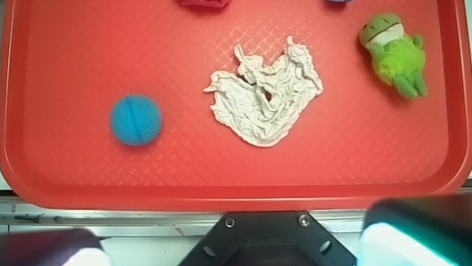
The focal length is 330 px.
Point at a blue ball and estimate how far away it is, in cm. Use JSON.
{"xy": [135, 119], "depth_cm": 27.3}
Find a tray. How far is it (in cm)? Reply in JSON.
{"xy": [66, 20], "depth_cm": 30.5}
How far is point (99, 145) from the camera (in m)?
0.30
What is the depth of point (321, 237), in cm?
27.6
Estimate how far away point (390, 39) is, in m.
0.28
